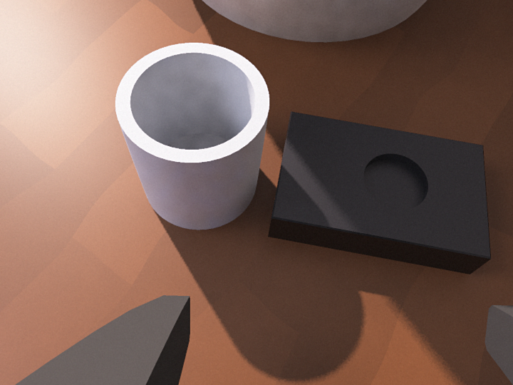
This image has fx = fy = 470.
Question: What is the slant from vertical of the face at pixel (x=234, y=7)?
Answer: about 20 degrees

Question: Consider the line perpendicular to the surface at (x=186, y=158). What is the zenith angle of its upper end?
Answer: about 2 degrees

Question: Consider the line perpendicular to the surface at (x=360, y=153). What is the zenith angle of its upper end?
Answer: about 0 degrees

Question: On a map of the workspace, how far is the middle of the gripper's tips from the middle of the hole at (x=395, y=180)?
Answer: about 63 millimetres

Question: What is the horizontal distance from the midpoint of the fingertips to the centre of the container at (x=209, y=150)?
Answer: about 75 millimetres

